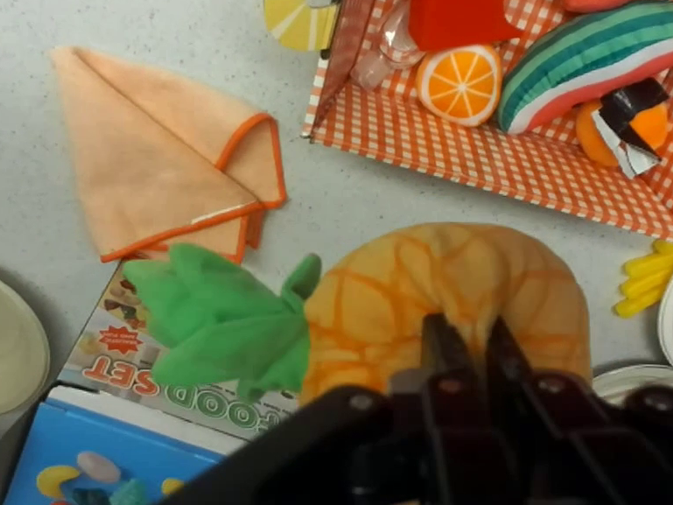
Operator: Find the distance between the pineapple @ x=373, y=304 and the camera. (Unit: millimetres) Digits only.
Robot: 172
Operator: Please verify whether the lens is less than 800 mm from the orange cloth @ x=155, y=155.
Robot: Yep
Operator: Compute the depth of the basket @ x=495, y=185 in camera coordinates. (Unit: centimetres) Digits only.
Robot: 38.7
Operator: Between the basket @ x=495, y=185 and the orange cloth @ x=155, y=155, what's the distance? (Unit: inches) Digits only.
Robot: 9.0
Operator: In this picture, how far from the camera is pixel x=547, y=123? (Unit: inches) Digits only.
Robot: 18.3
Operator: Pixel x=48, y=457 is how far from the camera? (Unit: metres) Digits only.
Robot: 0.366
